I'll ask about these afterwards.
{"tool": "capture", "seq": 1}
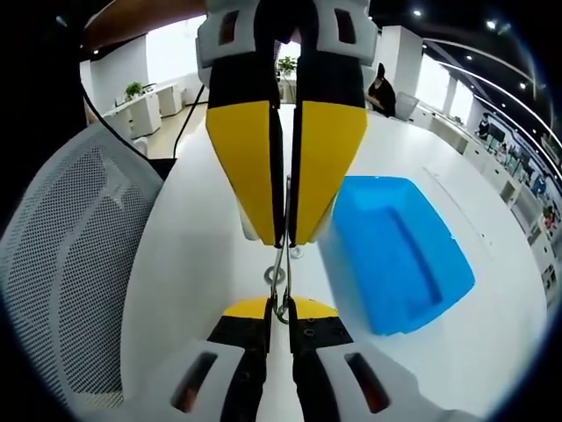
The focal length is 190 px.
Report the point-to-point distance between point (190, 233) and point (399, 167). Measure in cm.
40.9
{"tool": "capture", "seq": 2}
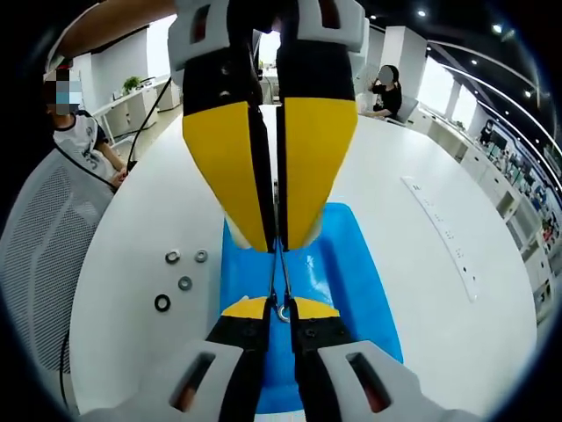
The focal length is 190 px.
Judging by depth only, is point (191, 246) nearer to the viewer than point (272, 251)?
No.
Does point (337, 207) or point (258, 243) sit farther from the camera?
point (337, 207)
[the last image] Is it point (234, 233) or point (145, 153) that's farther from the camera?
point (145, 153)
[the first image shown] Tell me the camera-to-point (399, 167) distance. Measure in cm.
34.1
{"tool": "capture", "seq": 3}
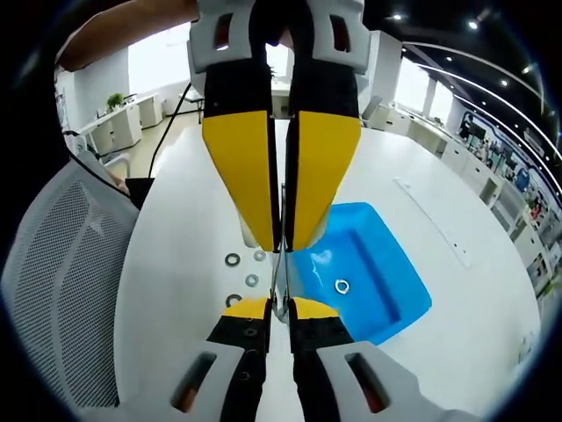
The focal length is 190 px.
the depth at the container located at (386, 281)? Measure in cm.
20.0
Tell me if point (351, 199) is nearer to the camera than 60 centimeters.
Yes.
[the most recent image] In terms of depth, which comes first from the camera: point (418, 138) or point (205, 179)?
point (205, 179)
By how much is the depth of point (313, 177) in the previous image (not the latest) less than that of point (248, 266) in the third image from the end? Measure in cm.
12.2
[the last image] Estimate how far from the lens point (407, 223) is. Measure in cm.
29.8
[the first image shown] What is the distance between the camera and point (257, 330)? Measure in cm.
7.0
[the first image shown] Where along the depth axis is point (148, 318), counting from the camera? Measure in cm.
12.1
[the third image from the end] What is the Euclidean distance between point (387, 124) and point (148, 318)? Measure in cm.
86.8
